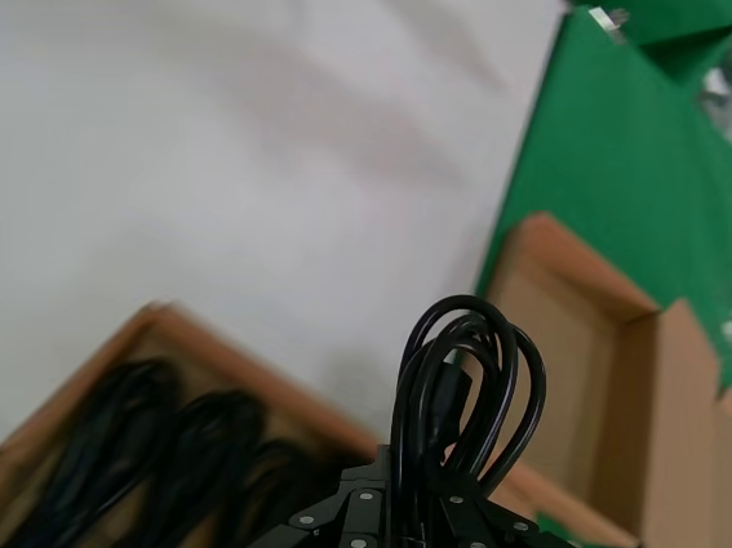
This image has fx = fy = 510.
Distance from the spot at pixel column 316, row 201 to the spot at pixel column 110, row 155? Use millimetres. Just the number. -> 155
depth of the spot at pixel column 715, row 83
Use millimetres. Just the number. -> 3017
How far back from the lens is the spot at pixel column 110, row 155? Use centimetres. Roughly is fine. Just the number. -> 35
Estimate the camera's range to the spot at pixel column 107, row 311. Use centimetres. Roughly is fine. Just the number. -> 32
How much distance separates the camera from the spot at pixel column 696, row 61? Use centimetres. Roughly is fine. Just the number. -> 124
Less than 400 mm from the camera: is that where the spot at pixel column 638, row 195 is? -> No
